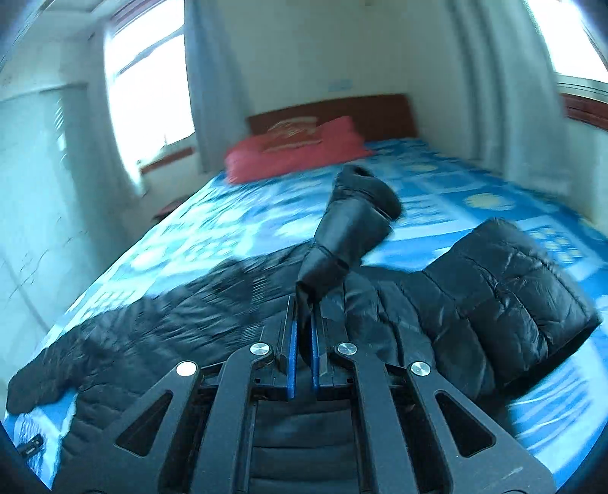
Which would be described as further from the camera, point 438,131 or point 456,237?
point 438,131

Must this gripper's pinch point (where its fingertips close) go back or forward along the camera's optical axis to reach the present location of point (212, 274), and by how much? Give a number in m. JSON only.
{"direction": "forward", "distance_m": 0.253}

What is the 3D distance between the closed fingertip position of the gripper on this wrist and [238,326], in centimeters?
17.8

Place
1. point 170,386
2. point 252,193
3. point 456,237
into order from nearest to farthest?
point 170,386 < point 456,237 < point 252,193

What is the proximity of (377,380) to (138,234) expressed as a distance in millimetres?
2660

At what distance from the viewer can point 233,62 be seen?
4.104 feet

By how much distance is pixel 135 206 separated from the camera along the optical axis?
1903 millimetres

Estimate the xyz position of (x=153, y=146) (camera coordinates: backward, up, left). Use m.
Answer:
(-1.734, 0.960, 1.411)

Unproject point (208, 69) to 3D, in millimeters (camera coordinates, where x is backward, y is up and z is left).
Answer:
(-1222, 1286, 686)

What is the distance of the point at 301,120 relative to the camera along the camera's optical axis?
125.1cm

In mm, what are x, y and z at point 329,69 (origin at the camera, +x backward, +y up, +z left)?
(-1267, 1225, -179)

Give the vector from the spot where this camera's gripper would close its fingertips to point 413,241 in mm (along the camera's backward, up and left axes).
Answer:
(-254, 47, -194)

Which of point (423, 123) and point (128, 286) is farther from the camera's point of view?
point (423, 123)

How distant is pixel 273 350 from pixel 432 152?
4.281 ft

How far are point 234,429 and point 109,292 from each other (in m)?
0.635

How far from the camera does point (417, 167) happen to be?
2.711ft

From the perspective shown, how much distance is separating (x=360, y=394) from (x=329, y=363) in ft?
0.063

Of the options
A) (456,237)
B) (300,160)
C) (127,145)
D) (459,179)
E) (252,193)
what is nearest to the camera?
(456,237)

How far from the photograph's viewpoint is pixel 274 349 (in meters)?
0.078

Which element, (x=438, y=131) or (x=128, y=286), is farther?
(x=438, y=131)

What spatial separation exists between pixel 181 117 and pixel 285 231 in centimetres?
182.7

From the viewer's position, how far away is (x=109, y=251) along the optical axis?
181.6 centimetres

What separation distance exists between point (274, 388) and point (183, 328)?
0.283 metres

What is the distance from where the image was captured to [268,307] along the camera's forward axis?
0.295m

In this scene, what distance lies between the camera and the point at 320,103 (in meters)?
1.362

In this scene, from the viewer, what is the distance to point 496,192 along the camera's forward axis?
0.477 meters

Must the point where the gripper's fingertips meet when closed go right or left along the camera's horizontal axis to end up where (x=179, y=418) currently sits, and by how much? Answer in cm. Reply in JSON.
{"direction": "left", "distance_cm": 3.3}
